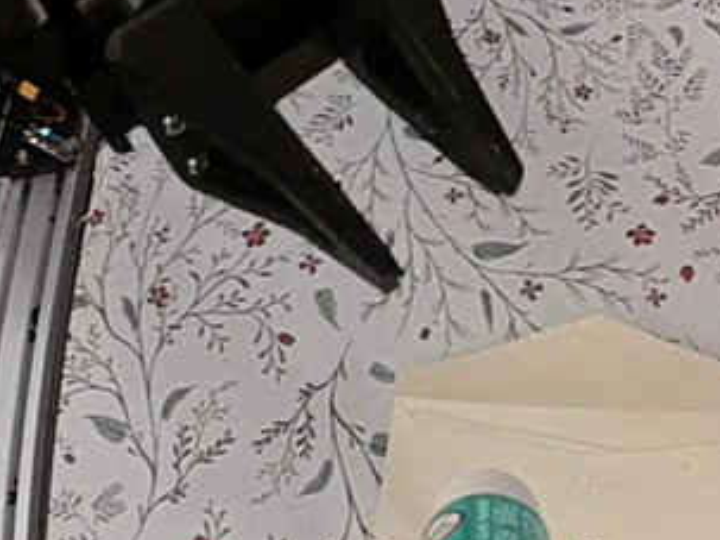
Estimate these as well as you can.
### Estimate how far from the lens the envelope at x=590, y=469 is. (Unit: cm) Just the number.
41.4

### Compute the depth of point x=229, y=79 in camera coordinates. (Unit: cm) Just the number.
16.8

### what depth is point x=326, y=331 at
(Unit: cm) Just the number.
49.0

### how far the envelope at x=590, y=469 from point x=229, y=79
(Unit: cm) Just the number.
32.4

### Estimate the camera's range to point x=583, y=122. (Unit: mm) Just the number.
539

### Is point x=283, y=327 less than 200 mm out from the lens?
no

